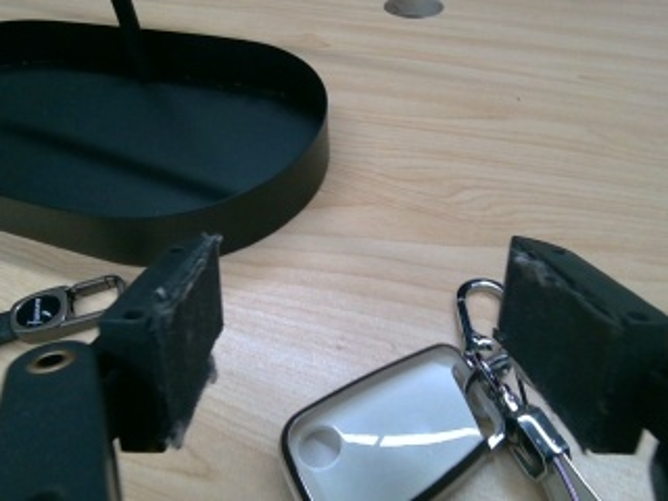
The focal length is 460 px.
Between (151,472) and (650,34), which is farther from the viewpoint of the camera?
(650,34)

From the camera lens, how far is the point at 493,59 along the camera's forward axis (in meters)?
0.313

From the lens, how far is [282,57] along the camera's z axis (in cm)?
26.2

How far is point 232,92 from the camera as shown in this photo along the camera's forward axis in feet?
0.946

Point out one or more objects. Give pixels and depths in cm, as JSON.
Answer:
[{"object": "silver-framed key tag", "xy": [395, 433], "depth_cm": 13.6}]

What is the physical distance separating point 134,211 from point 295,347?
0.369 feet

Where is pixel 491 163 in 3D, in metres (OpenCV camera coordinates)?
(0.082, -0.045, 0.237)

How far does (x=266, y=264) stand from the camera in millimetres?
196

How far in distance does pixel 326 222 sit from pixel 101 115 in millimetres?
169

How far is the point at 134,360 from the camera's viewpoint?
0.220 ft

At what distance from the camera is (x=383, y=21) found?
0.361 m

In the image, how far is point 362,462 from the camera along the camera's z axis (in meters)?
0.130

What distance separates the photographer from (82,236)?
18.8 cm

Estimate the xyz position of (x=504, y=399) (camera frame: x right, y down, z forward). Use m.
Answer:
(0.053, 0.046, 0.141)

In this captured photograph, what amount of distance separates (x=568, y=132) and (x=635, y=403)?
22.1cm

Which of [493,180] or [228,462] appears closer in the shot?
[228,462]

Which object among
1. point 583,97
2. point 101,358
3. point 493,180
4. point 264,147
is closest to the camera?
point 101,358

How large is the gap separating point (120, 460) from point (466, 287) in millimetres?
137
